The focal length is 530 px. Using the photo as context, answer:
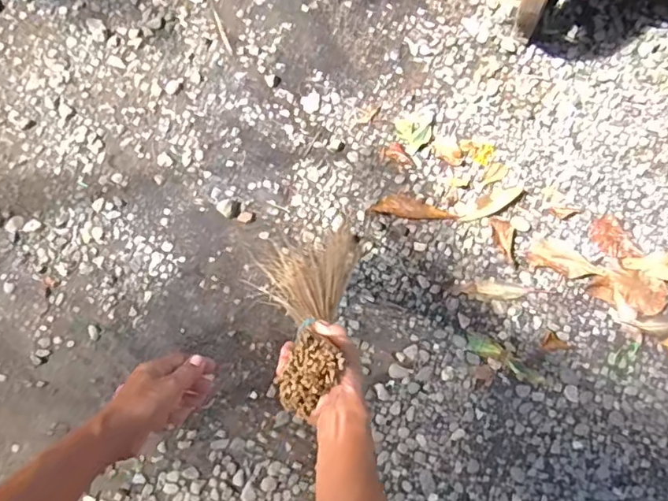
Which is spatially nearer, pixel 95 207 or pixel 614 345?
pixel 614 345

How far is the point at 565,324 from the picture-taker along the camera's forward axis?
1.271 meters

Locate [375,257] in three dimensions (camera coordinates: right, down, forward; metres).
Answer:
(0.107, 0.019, 1.338)

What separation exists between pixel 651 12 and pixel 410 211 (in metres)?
0.985

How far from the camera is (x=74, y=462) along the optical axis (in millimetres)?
409

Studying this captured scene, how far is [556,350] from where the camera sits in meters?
1.259

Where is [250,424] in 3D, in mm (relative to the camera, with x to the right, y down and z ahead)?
(-193, 405, 1237)

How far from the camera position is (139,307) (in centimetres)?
132.7

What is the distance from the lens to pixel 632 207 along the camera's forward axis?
4.459 feet

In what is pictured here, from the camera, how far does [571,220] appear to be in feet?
4.426

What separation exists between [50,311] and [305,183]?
2.298 ft

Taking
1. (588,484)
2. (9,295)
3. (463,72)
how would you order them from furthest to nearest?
(463,72) → (9,295) → (588,484)

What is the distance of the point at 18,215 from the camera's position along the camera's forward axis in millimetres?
1395

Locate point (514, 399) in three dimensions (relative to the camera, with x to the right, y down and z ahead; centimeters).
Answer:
(43.0, 35.4, 122.8)

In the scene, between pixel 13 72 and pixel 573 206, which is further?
pixel 13 72

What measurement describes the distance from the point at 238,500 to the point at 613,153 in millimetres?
1304

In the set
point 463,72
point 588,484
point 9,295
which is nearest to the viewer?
point 588,484

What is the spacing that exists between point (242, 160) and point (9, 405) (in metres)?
0.800

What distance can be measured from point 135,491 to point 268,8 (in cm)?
133.9

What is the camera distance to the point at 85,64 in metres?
1.525

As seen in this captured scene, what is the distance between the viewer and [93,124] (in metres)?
1.472

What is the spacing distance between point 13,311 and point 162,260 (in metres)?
0.370

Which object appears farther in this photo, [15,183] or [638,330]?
[15,183]
